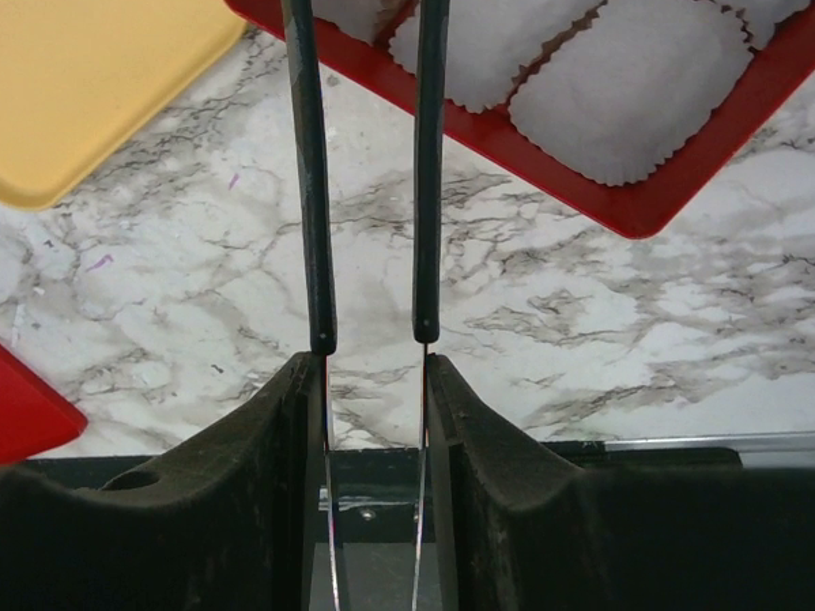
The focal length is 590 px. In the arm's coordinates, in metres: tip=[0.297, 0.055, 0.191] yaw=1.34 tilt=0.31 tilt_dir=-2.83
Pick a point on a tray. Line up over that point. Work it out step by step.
Tray: at (26, 53)
Where the gripper would land: (446, 125)
Offset right in the picture ~ -0.216 m
Offset up in the picture ~ 0.031 m
Picture right, in the arm's axes = (cos(yaw), sin(yaw)) = (cos(1.34), sin(1.34)) = (0.229, 0.973)
Picture up, in the arm's axes = (-sin(yaw), cos(yaw)) = (-0.973, 0.229)
Move = offset right * picture right + offset up * picture up = -0.216 * (0.229, 0.973) + 0.031 * (-0.973, 0.229) = (-0.080, -0.203) m
New position = tip + move = (0.297, 0.055) + (-0.080, -0.203) = (0.217, -0.148) m
Distance to move = sqrt((-0.080)**2 + (-0.203)**2) = 0.218 m
Lined up before the move (within 0.02 m)? 0.218 >= 0.02, so no
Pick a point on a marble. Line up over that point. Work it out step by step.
Marble: at (768, 321)
Where the gripper would land: (446, 125)
Offset right in the picture ~ 0.187 m
Offset up in the picture ~ -0.109 m
Picture right, in the arm's axes = (cos(yaw), sin(yaw)) = (cos(1.34), sin(1.34)) = (0.229, 0.973)
Picture up, in the arm's axes = (-sin(yaw), cos(yaw)) = (-0.973, 0.229)
Move = offset right * picture right + offset up * picture up = 0.187 * (0.229, 0.973) + (-0.109) * (-0.973, 0.229) = (0.149, 0.157) m
New position = tip + move = (0.297, 0.055) + (0.149, 0.157) = (0.446, 0.212) m
Distance to move = sqrt(0.149**2 + 0.157**2) = 0.216 m
Lined up before the move (within 0.02 m)? 0.216 >= 0.02, so no
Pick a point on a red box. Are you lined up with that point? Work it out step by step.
Red box: at (636, 208)
Where the gripper would land: (446, 125)
Offset right in the picture ~ 0.089 m
Offset up in the picture ~ -0.021 m
Picture right, in the arm's axes = (cos(yaw), sin(yaw)) = (cos(1.34), sin(1.34)) = (0.229, 0.973)
Picture up, in the arm's axes = (-sin(yaw), cos(yaw)) = (-0.973, 0.229)
Move = offset right * picture right + offset up * picture up = 0.089 * (0.229, 0.973) + (-0.021) * (-0.973, 0.229) = (0.041, 0.082) m
New position = tip + move = (0.297, 0.055) + (0.041, 0.082) = (0.338, 0.137) m
Distance to move = sqrt(0.041**2 + 0.082**2) = 0.092 m
Lined up (within 0.02 m)? 0.092 >= 0.02, so no
